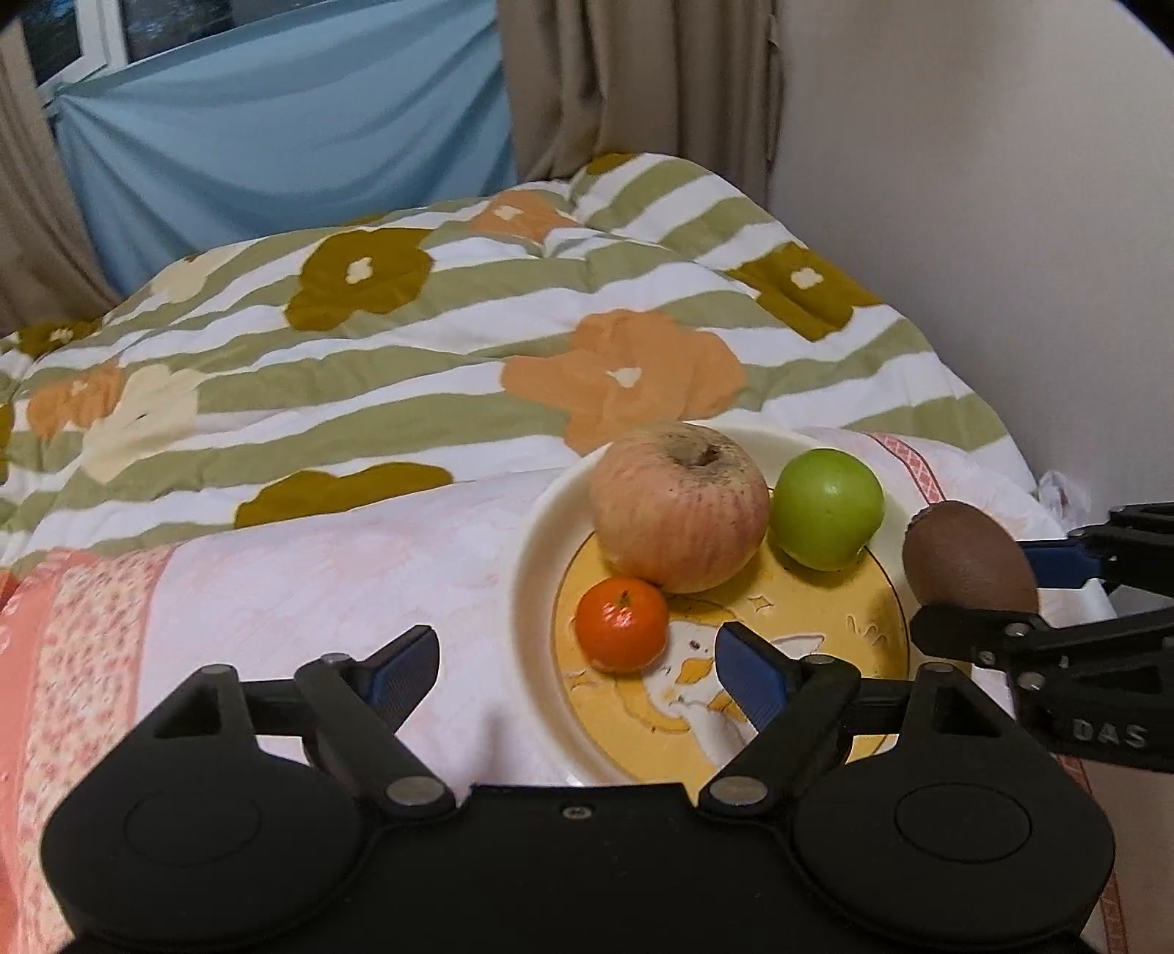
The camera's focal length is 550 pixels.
Operator: depth from camera for the quilt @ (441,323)
Tell me briefly.
Robot: It's 677 mm away.
Operator: Is the blue cloth nearer the camera than the plate, or is it the reverse? Tell me briefly.
Robot: That would be the plate.
Operator: the small mandarin, width
Tell me briefly.
Robot: 36 mm wide.
Operator: Camera distance of the green apple @ (828,508)? Tell me briefly.
Robot: The green apple @ (828,508) sits about 214 mm away.
Operator: Work out how far the small mandarin is from the camera's viewpoint. Tell me briefly.
Robot: I'd say 201 mm.
